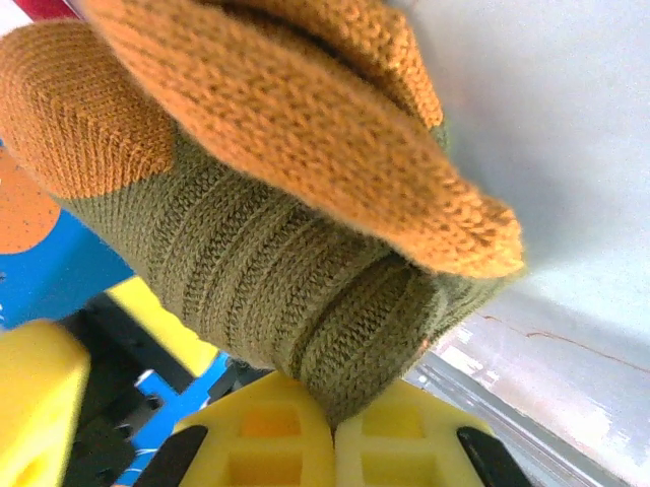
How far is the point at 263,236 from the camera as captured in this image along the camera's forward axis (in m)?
0.064

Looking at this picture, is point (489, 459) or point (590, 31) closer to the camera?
point (590, 31)

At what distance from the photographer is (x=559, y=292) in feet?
0.202

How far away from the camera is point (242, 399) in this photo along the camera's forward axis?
0.246ft

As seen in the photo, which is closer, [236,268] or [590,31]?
[590,31]

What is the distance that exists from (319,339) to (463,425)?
0.028 metres

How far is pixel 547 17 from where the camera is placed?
0.031 meters

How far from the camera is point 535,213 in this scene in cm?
5.1

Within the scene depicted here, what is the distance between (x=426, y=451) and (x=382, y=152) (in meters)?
0.044

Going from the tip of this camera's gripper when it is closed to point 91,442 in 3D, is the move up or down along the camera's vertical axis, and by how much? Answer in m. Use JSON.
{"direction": "down", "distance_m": 0.045}

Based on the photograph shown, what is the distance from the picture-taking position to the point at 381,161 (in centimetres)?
4.8

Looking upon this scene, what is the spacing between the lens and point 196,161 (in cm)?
6.6

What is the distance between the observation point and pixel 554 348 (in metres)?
0.078

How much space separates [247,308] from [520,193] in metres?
0.044

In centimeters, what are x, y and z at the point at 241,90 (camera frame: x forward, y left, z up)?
(4.7, 1.0, 1.8)

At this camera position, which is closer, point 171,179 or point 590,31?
point 590,31

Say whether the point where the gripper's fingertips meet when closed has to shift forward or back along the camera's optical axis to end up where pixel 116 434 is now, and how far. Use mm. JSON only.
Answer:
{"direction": "forward", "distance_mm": 74}

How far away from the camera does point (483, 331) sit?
10.5cm

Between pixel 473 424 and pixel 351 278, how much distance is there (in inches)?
1.27

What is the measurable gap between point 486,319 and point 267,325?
5.8cm

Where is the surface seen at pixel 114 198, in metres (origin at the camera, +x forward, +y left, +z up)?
(0.070, 0.037, 0.008)

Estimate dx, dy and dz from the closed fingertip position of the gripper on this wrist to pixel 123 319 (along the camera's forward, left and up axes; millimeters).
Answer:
(89, 94, -1)

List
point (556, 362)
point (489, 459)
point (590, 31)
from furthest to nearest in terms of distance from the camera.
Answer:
point (556, 362) → point (489, 459) → point (590, 31)

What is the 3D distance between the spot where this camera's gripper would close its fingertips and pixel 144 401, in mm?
143

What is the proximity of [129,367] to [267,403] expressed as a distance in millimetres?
147

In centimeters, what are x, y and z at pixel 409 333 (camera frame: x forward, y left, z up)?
(5.7, -1.2, -1.3)

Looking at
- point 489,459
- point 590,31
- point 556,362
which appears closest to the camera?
point 590,31
